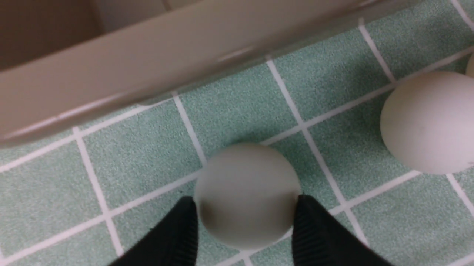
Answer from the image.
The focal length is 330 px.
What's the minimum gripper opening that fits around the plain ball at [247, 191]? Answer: 0.035 meters
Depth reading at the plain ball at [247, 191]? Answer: 0.109 meters
